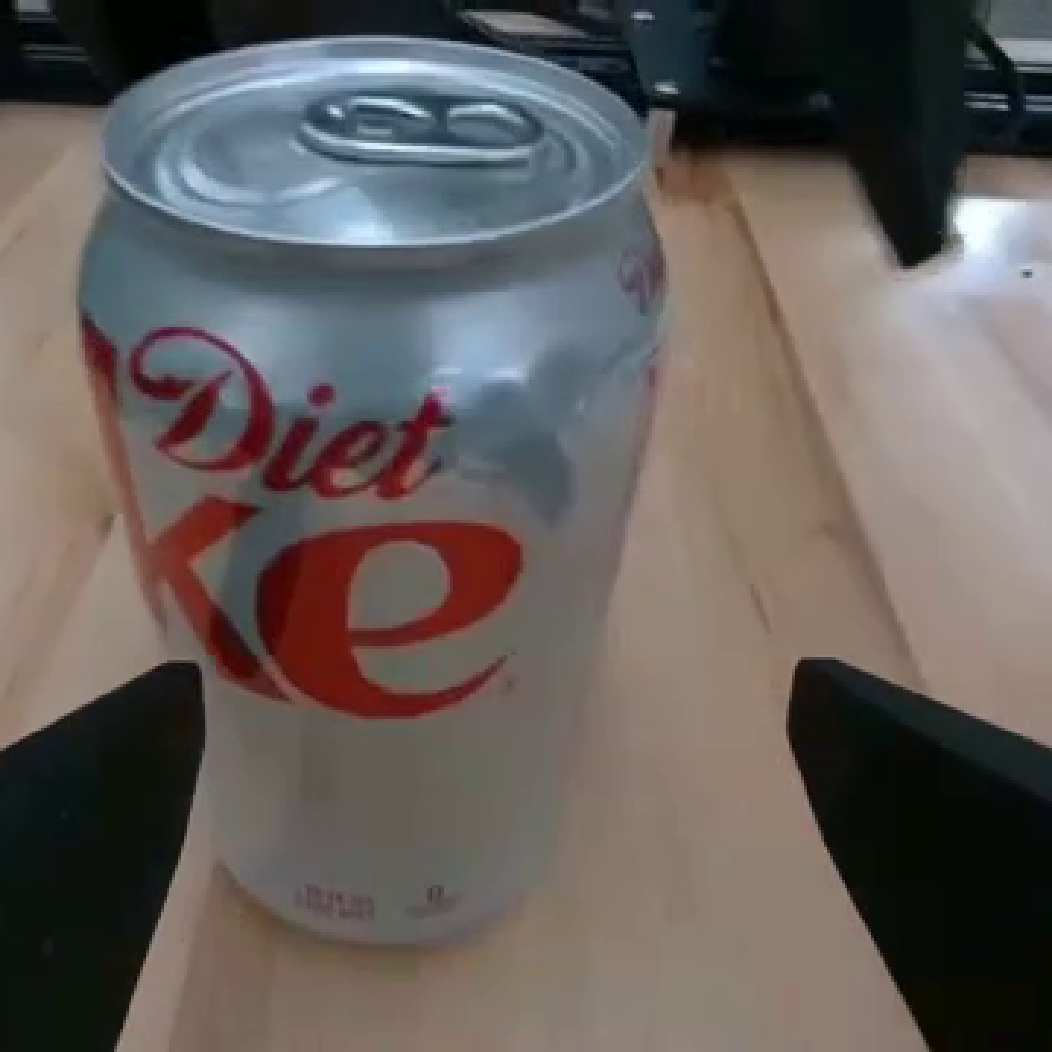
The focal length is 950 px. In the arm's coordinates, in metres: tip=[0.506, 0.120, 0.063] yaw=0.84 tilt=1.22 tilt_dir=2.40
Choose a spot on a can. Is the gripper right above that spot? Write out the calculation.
Can: at (366, 466)
Where the gripper would land: (512, 691)
Gap right in the picture ≈ -0.016 m
Gap up in the picture ≈ 0.002 m
Picture right, in the arm's axes = (cos(yaw), sin(yaw)) = (cos(0.84), sin(0.84)) = (0.667, 0.745)
Picture up, in the arm's axes = (-sin(yaw), cos(yaw)) = (-0.745, 0.667)
Move = gap right × picture right + gap up × picture up = -0.016 × (0.667, 0.745) + 0.002 × (-0.745, 0.667) = (-0.012, -0.011) m
New position = tip + move = (0.506, 0.120) + (-0.012, -0.011) = (0.494, 0.109) m
Length of the move = √((-0.012)² + (-0.011)²) = 0.016 m
Lined up (within 0.02 m)? 0.016 < 0.02, so yes
